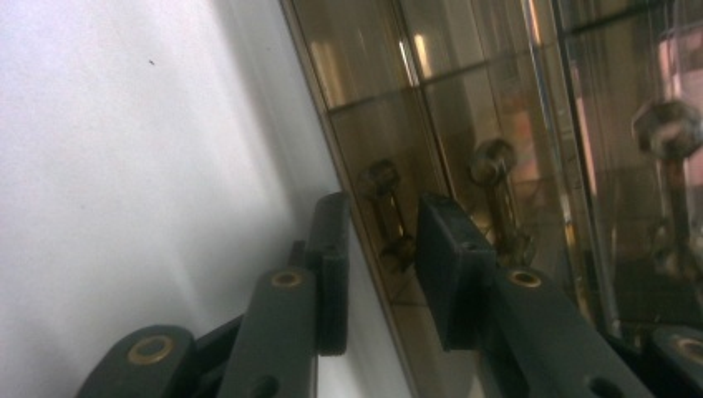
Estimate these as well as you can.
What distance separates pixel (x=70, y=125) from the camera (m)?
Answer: 0.066
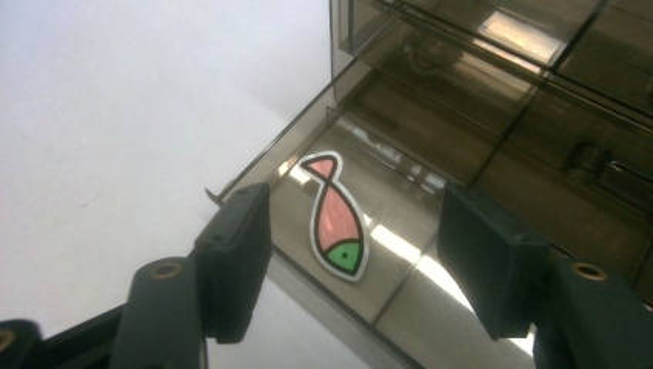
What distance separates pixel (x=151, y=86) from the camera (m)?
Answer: 0.194
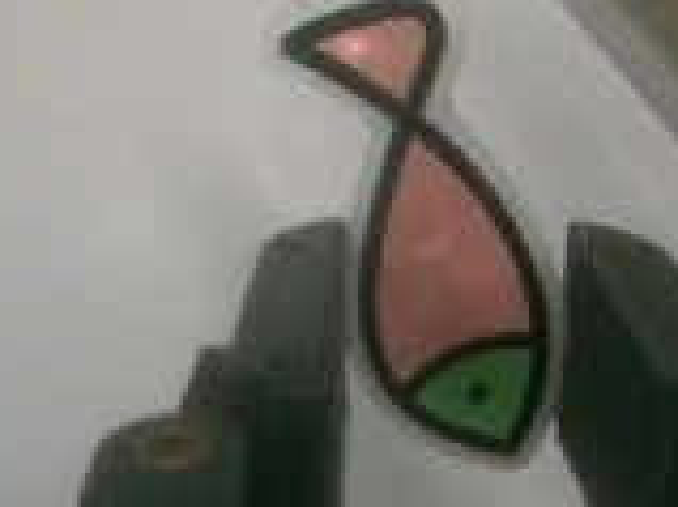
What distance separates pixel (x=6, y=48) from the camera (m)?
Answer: 0.179
